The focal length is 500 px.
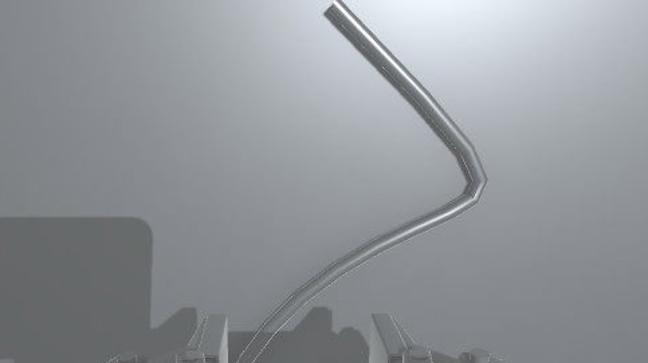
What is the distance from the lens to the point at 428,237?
0.616 ft

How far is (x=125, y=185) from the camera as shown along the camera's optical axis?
0.565 ft

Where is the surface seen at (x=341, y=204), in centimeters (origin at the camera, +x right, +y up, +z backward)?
(0.6, -0.8, -18.2)

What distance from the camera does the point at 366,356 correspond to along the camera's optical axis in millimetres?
196

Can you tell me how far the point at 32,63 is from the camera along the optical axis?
16.0 cm

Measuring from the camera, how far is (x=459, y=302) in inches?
7.66

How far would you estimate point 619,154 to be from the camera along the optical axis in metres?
0.188

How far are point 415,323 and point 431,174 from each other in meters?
0.058

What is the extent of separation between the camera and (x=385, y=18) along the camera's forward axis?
169 millimetres

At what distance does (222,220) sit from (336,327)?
0.061 metres

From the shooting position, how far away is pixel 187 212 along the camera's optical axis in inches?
6.95

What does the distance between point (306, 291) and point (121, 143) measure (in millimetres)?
84

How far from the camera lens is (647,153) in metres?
0.189

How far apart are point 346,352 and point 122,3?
0.150m

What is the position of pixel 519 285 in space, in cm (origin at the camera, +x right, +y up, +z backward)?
(7.4, -4.0, -19.5)

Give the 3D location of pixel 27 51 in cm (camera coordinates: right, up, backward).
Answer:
(-9.9, 4.3, -15.9)
